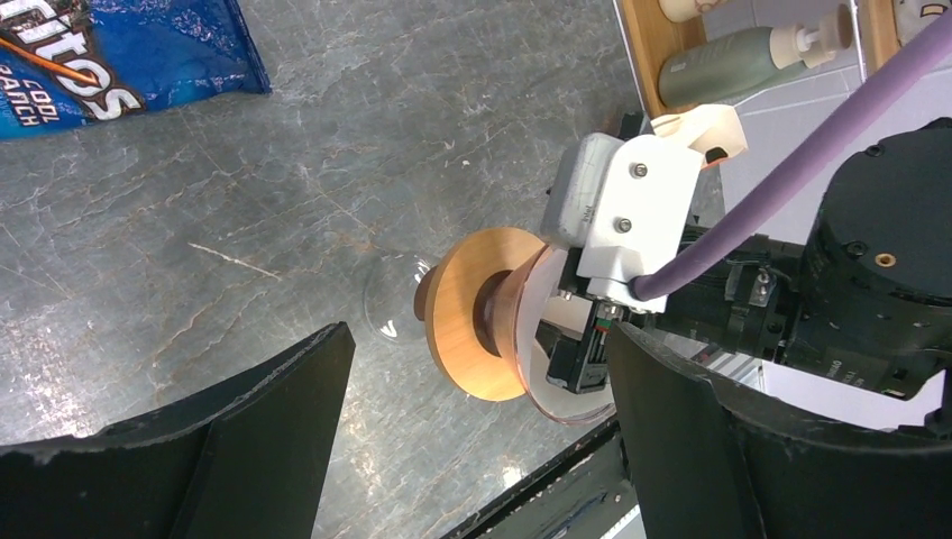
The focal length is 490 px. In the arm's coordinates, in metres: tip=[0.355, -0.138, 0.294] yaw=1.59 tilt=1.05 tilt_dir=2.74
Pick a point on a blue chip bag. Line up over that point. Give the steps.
Blue chip bag: pixel (103, 58)
Spot straight below the gripper: (269, 303)
Error right in the picture ≈ -0.106 m
Error up in the picture ≈ 0.153 m
Picture right, in the arm's axes = (cos(yaw), sin(yaw)) = (cos(1.59), sin(1.59)) = (-0.019, 1.000)
Picture up, in the arm's axes = (-sin(yaw), cos(yaw)) = (-1.000, -0.019)
Move = error right × picture right + error up × picture up = -0.106 × (-0.019, 1.000) + 0.153 × (-1.000, -0.019) = (-0.151, -0.109) m
Target = tip + move = (0.355, -0.138) + (-0.151, -0.109) = (0.204, -0.247) m
Distance to move = √((-0.151)² + (-0.109)²) = 0.186 m
Lined up already (within 0.02 m)? 0.186 ≥ 0.02, so no
